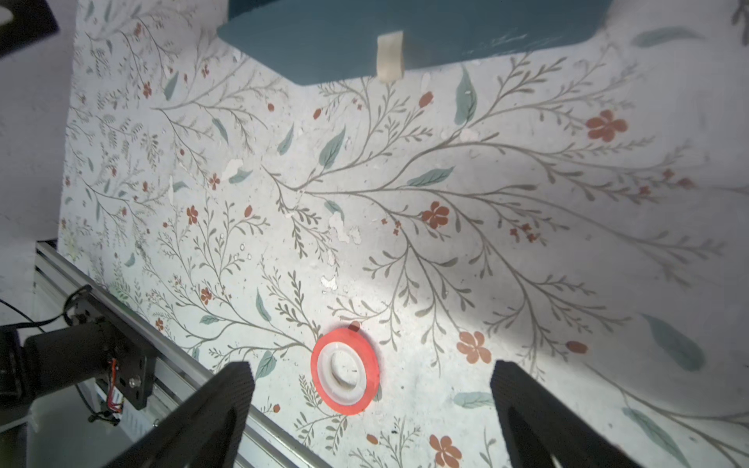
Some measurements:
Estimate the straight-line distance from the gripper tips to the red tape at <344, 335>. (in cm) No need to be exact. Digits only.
9

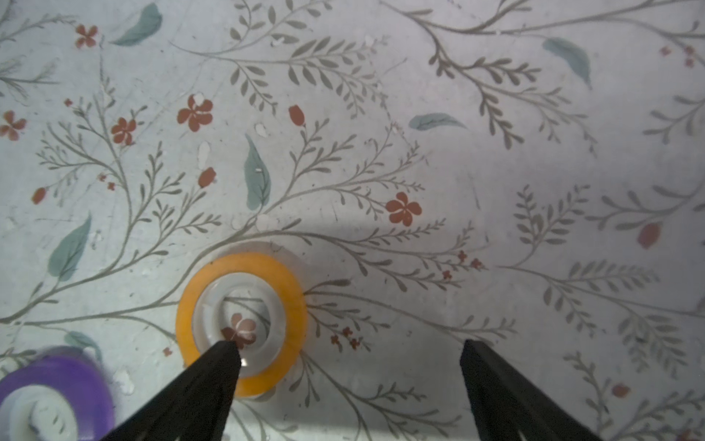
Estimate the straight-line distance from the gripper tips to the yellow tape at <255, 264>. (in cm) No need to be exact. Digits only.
5

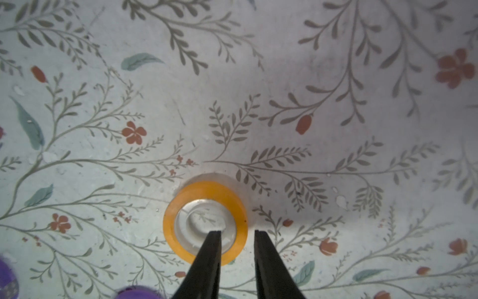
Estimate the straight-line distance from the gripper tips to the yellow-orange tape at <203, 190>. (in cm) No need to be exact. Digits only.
3

